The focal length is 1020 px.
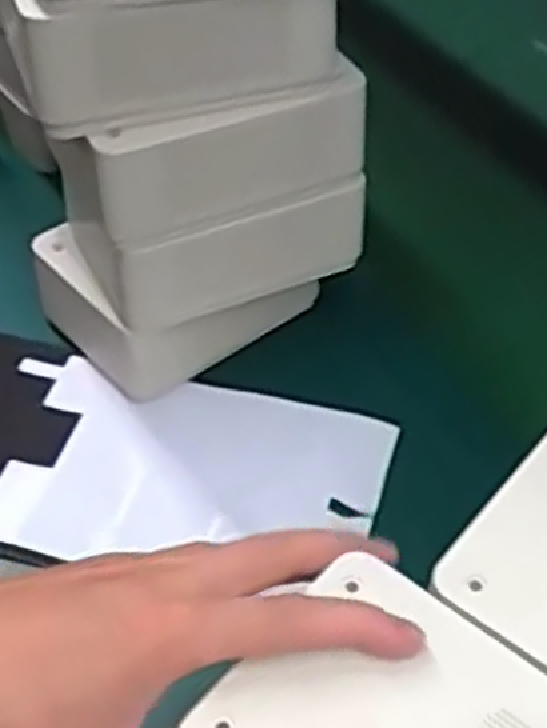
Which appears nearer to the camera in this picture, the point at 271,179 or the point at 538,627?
the point at 538,627

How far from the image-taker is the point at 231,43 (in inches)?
17.85

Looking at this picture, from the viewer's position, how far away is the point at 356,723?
336mm

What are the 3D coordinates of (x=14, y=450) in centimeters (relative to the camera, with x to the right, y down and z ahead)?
(-13.7, 4.6, 54.4)

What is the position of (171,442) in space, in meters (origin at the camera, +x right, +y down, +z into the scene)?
(-0.056, 0.044, 0.567)

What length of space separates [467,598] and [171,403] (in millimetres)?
249

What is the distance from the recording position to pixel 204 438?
567 millimetres

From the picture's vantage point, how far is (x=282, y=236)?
0.530 metres

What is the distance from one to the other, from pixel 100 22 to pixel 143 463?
235 mm

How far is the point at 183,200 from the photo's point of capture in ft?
1.602

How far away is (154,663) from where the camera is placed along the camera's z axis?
0.330m

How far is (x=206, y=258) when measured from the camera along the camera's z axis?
0.518 meters

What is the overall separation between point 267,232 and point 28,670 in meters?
0.271

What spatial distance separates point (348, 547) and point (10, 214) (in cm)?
39.3

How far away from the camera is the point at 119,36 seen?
437mm

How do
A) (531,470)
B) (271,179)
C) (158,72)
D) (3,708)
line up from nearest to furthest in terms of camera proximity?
(3,708)
(531,470)
(158,72)
(271,179)

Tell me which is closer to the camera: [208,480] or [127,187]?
[127,187]

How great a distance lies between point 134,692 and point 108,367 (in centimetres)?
29.8

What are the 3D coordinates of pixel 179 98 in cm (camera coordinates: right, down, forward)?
(-4.2, -11.9, 46.3)

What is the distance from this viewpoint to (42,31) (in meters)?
0.426

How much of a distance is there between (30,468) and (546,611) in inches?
11.38

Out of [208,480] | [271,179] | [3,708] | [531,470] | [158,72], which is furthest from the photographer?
[208,480]

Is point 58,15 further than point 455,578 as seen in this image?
Yes
